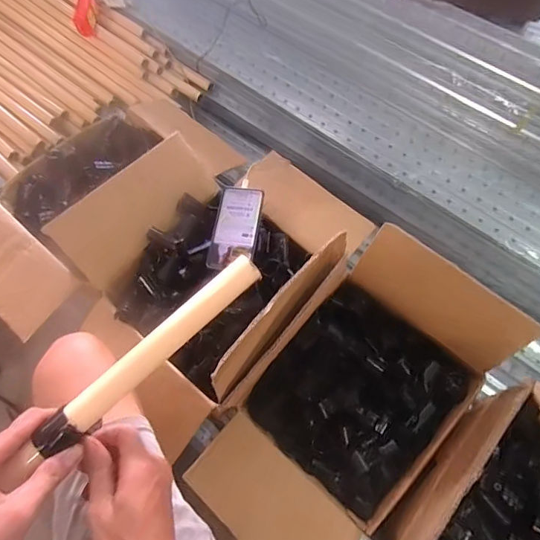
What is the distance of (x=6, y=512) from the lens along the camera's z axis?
30.5 cm

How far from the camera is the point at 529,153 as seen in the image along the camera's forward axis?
0.86 metres

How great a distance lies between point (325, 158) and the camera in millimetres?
1024

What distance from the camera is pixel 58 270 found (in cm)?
74.7

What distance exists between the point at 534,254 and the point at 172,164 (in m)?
0.72

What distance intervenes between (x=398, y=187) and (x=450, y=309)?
37.5cm

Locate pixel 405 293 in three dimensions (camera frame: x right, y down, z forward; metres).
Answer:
(0.206, 0.035, 0.666)

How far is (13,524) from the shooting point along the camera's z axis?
305mm

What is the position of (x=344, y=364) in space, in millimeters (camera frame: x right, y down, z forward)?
(126, 159, 743)

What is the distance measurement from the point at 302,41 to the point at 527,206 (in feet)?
2.07

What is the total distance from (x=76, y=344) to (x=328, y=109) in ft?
2.46

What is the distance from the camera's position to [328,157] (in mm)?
1015

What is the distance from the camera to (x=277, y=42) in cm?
103.0

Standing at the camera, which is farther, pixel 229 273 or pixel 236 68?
pixel 236 68

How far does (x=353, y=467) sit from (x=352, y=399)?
0.343 ft

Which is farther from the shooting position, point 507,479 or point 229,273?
point 507,479

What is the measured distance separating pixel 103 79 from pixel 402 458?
1089mm

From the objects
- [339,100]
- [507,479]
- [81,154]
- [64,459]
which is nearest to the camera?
[64,459]

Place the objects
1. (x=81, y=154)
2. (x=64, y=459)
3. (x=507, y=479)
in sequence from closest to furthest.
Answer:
(x=64, y=459) → (x=507, y=479) → (x=81, y=154)

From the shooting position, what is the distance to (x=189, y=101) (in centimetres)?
109.7

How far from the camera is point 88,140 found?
87.2 centimetres

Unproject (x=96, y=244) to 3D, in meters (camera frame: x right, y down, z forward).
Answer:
(-0.315, -0.047, 0.758)
